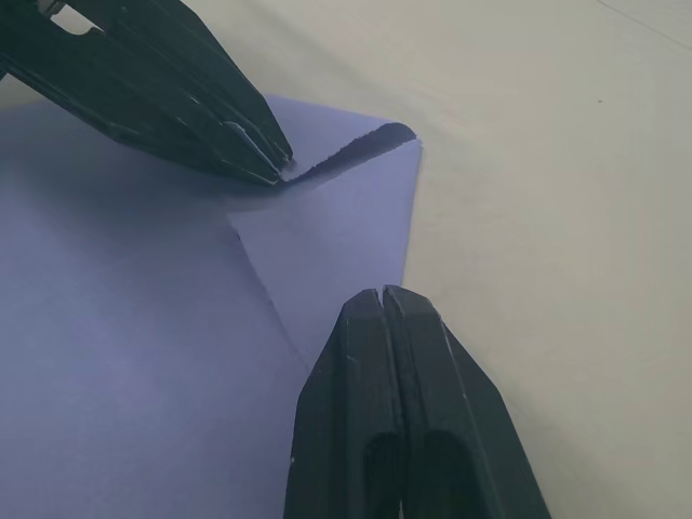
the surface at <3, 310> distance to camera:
0.098 meters.
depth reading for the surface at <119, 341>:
0.094 meters.
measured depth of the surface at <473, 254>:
0.118 meters.
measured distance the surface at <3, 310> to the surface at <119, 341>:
0.030 meters.
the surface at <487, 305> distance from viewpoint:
0.110 meters.
